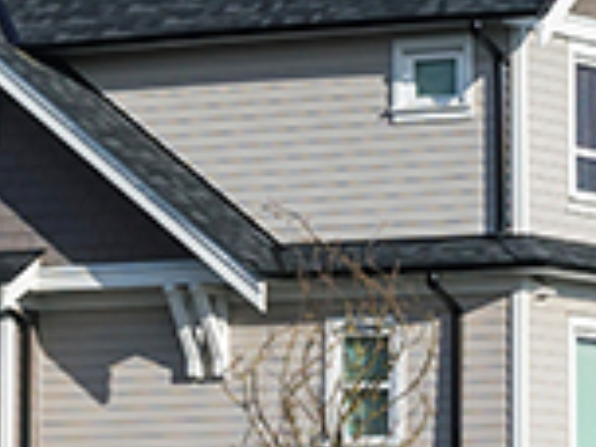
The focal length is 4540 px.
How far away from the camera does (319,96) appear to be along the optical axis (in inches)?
1571

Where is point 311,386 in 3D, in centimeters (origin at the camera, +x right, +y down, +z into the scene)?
(11, 138, 3845)

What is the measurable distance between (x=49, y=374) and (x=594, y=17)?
576 centimetres

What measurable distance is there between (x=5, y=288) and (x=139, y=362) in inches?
57.5

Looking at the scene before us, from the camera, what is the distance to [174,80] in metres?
40.7

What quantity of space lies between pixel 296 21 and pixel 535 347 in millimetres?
3561

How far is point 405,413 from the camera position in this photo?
129 ft

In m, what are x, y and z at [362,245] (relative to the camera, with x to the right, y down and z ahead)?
(0.56, 0.19, 39.43)

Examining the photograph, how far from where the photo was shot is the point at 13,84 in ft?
129

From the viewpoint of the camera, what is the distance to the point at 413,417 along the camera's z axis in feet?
128

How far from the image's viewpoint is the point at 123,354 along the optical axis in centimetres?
3980

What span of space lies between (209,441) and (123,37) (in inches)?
148

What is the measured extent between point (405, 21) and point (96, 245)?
334 cm

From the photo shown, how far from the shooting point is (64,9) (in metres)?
41.3

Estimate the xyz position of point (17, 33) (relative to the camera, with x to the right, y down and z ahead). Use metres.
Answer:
(-2.55, -1.73, 41.19)

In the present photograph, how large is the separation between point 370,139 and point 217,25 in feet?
5.61

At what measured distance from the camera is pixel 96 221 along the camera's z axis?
3949 centimetres

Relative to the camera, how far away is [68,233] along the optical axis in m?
39.6
